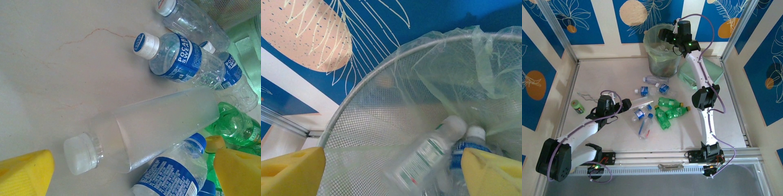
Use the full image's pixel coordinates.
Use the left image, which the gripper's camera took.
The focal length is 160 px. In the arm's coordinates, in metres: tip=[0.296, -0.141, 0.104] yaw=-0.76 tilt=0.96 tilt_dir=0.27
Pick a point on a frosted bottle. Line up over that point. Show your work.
Frosted bottle: pixel (159, 122)
Where the gripper would land: (99, 156)
Gap right in the image ≈ 0.055 m
Gap up in the image ≈ 0.030 m
Image right, in the arm's axes = (cos(yaw), sin(yaw)) = (cos(-0.76), sin(-0.76)) = (0.725, -0.689)
Image up, in the arm's axes = (-sin(yaw), cos(yaw)) = (0.689, 0.725)
Move = gap right × image right + gap up × image up = 0.055 × (0.725, -0.689) + 0.030 × (0.689, 0.725) = (0.061, -0.016) m
Target = tip + move = (0.296, -0.141) + (0.061, -0.016) = (0.357, -0.157) m
Length of the move = √(0.061² + (-0.016)²) = 0.063 m
Already lined up (within 0.02 m)? 0.063 ≥ 0.02, so no
